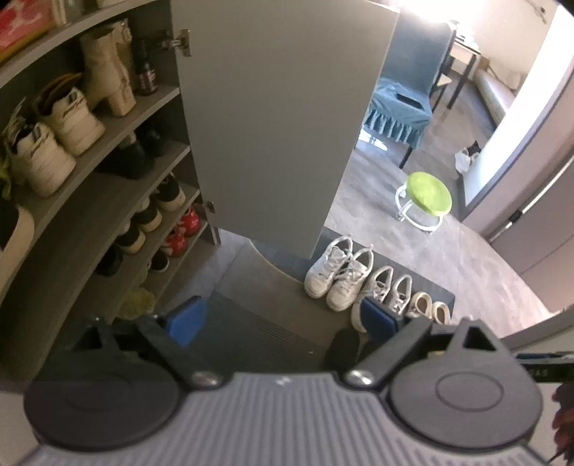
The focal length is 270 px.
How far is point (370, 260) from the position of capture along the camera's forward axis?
1056mm

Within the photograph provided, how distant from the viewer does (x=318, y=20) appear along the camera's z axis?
12.40 inches

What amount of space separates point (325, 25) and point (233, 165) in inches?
16.53

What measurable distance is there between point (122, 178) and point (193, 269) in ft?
1.817

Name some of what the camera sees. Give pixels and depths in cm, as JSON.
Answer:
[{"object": "shelves", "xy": [108, 172], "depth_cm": 55.9}]

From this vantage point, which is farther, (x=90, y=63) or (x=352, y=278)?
(x=352, y=278)

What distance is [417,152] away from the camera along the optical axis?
5.309ft

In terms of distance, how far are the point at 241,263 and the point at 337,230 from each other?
0.463m

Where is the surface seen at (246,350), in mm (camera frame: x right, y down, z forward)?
(-141, 400, 877)

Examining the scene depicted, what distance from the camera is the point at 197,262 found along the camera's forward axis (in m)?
1.050

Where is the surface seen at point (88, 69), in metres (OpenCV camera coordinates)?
(-0.360, -0.307, 0.305)

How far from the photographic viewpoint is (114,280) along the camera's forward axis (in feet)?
1.978

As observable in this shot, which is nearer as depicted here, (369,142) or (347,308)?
(347,308)

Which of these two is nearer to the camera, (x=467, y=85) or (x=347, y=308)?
(x=347, y=308)

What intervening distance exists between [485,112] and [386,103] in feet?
8.117

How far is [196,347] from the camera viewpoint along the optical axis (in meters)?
0.857

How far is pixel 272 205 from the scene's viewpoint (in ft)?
2.442

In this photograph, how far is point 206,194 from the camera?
31.59 inches
